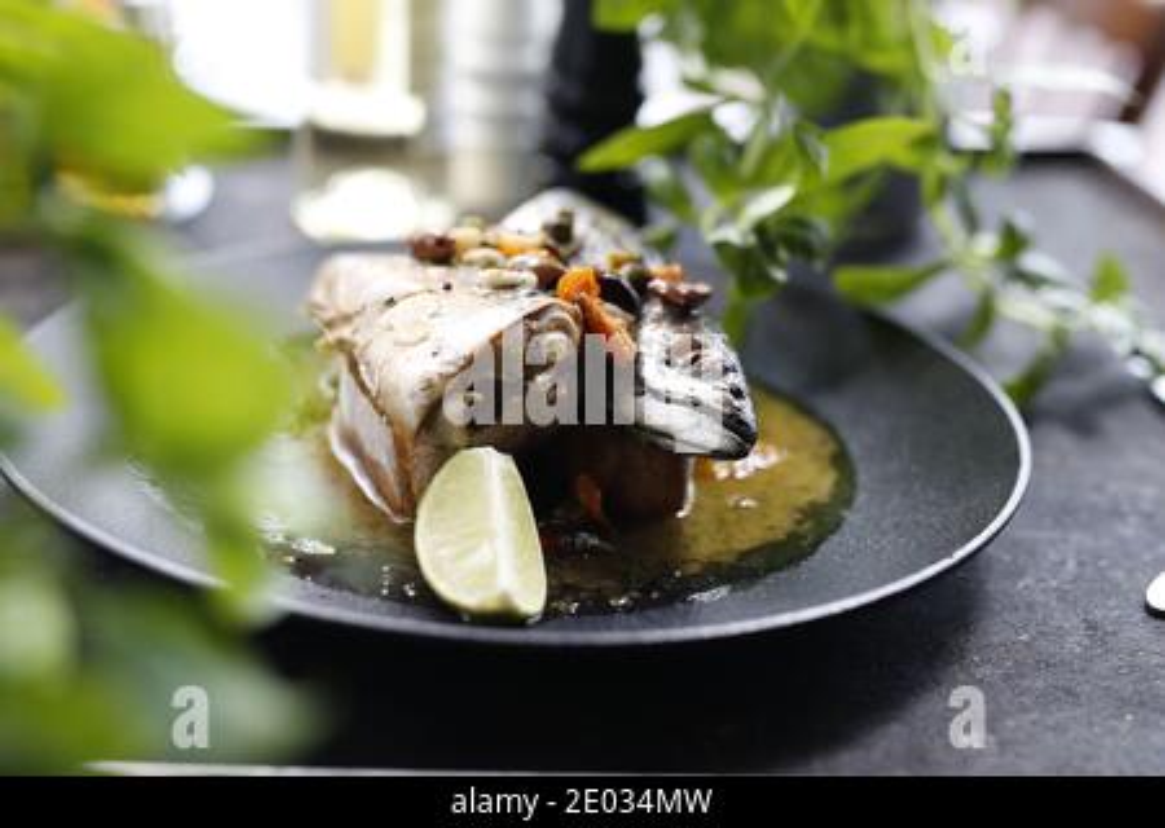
Measure the green herb leaf at 643,143 for me, longest side. I need it in cm.
Answer:
4.7 centimeters
Estimate, in the real 3D scene, the distance from the green herb leaf at 643,143 to the blurred green leaf at 174,358. I need it in cm.
Answer:
40.1 centimeters
need width of the blurred green leaf at 174,358
I need it in cm.
Answer:
2.7 centimeters
Estimate the camera's range to the blurred green leaf at 174,358. I need it in cm.
Answer:
37.1 centimeters
Give me the width of the lime wedge, please. I need it in cm.
Answer:
3.2 centimeters
